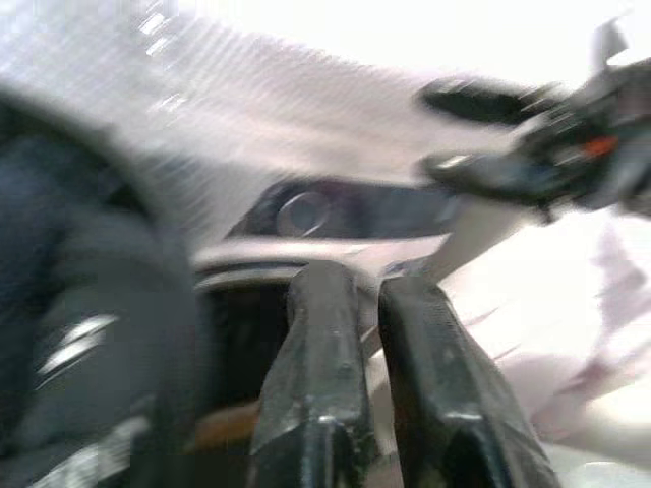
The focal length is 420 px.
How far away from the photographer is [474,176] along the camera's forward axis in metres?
0.209

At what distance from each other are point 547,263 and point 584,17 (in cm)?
24.7

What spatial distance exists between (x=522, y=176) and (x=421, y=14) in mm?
143

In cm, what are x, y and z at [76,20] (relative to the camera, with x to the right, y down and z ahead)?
(-13.2, -11.8, 21.1)

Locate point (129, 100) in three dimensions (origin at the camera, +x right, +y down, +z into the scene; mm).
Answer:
(-123, -90, 249)

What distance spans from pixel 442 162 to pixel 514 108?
81mm

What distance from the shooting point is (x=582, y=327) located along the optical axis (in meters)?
0.447

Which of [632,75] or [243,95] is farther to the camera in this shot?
[243,95]

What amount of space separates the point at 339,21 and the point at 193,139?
5.02 inches

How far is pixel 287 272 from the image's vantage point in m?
0.475

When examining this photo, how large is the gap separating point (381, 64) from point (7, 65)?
22.8cm

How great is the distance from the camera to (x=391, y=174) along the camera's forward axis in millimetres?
436

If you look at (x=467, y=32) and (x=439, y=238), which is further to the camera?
(x=439, y=238)

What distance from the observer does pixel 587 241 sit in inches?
17.09

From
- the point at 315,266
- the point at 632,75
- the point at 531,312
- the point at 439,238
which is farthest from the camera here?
the point at 439,238

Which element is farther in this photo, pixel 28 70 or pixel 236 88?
pixel 236 88

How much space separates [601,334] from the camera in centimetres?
44.2

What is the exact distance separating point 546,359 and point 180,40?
0.472 metres

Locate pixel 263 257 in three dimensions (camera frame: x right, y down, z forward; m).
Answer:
(-0.070, 0.012, 0.439)

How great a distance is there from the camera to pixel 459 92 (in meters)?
0.248

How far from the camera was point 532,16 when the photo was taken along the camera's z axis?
312 mm

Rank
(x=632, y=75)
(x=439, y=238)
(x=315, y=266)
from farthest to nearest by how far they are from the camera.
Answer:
(x=439, y=238), (x=632, y=75), (x=315, y=266)

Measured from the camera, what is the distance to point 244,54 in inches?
10.23
